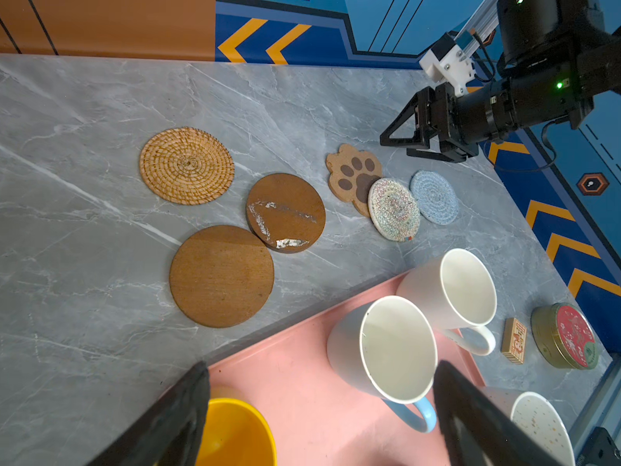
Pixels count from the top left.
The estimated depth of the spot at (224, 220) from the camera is 33.4 cm.
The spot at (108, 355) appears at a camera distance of 25.0 cm.
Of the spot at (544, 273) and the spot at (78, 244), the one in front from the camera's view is the spot at (78, 244).
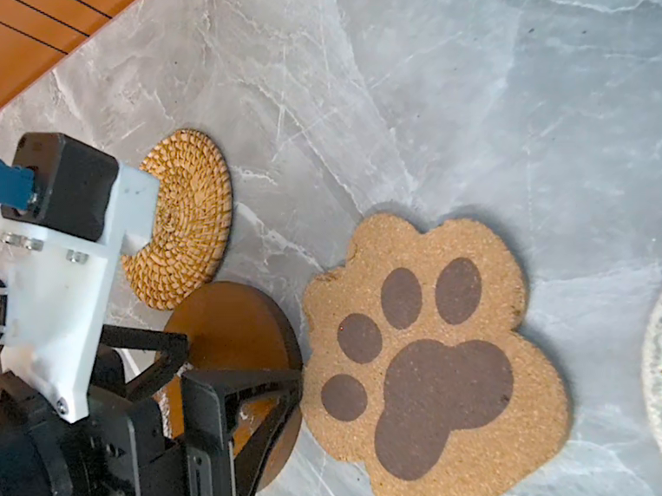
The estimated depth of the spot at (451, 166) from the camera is 25.9 cm.
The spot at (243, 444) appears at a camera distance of 25.5 cm.
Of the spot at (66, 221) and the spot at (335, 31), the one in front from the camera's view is the spot at (66, 221).
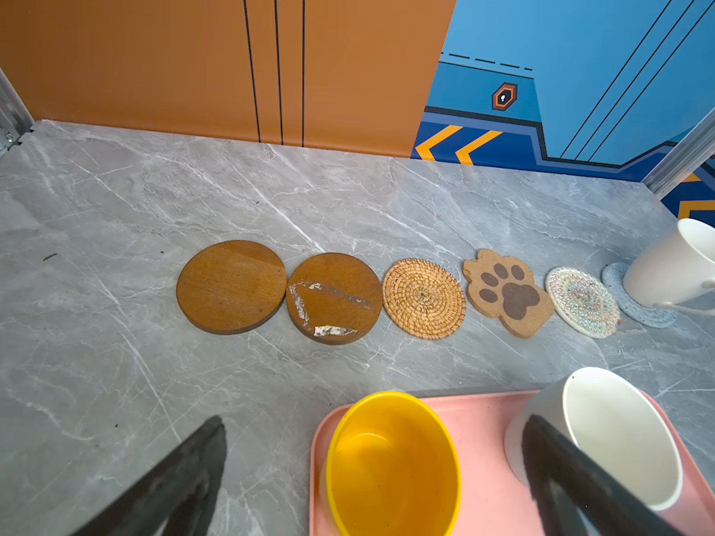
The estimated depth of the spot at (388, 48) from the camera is 43.5 cm.
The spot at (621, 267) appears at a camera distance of 45.3 cm.
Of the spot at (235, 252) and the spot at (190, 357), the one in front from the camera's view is the spot at (190, 357).
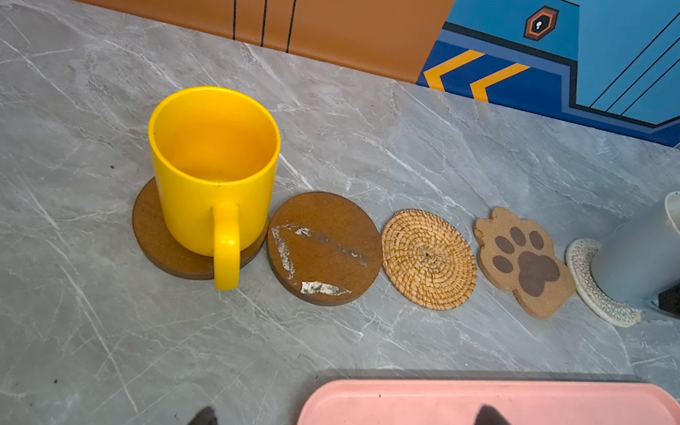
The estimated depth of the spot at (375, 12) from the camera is 48.5 cm.
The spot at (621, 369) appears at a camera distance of 35.6 cm.
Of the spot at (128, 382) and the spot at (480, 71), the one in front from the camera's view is the spot at (128, 382).
